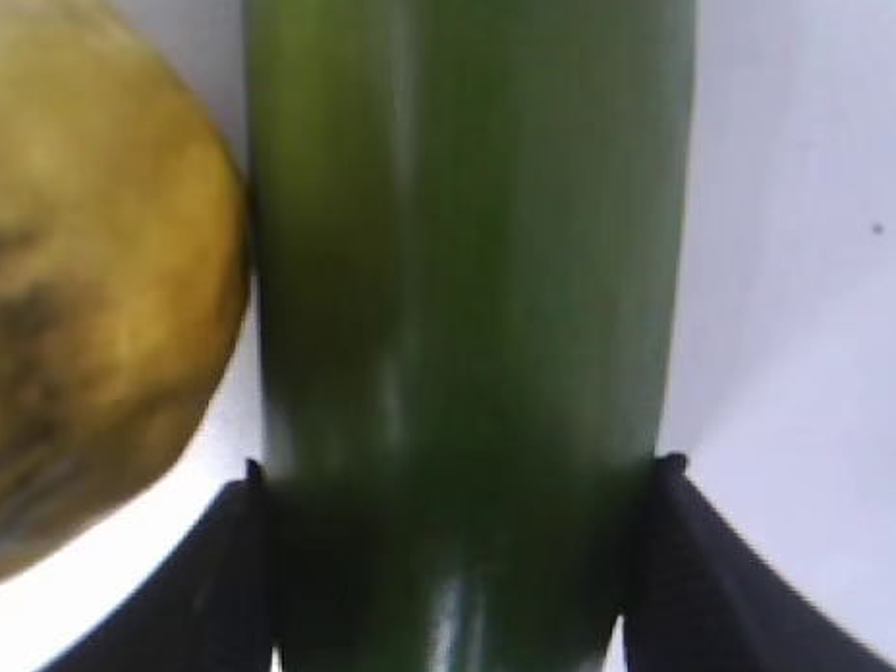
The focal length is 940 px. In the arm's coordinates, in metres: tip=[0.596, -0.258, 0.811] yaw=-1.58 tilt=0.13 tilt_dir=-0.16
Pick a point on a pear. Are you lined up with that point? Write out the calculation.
Pear: at (12, 292)
Where the gripper would land: (450, 532)
Gap right in the image ~ -0.034 m
Gap up in the image ~ 0.042 m
Image right, in the arm's axes = (cos(yaw), sin(yaw)) = (cos(-1.58), sin(-1.58)) = (-0.009, -1.000)
Image up, in the arm's axes = (-sin(yaw), cos(yaw)) = (1.000, -0.009)
Move = gap right * image right + gap up * image up = -0.034 * (-0.009, -1.000) + 0.042 * (1.000, -0.009) = (0.042, 0.034) m
New position = tip + move = (0.596, -0.258) + (0.042, 0.034) = (0.638, -0.224) m
Distance to move = sqrt(0.042**2 + 0.034**2) = 0.054 m
Lined up (within 0.02 m)? 0.054 >= 0.02, so no
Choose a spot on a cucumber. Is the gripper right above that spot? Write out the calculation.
Cucumber: at (464, 252)
Where the gripper would land: (450, 532)
Gap right in the image ~ 0.001 m
Gap up in the image ~ 0.041 m
Image right, in the arm's axes = (cos(yaw), sin(yaw)) = (cos(-1.58), sin(-1.58)) = (-0.009, -1.000)
Image up, in the arm's axes = (-sin(yaw), cos(yaw)) = (1.000, -0.009)
Move = gap right * image right + gap up * image up = 0.001 * (-0.009, -1.000) + 0.041 * (1.000, -0.009) = (0.041, -0.001) m
New position = tip + move = (0.596, -0.258) + (0.041, -0.001) = (0.637, -0.259) m
Distance to move = sqrt(0.041**2 + (-0.001)**2) = 0.041 m
Lined up (within 0.02 m)? 0.041 >= 0.02, so no
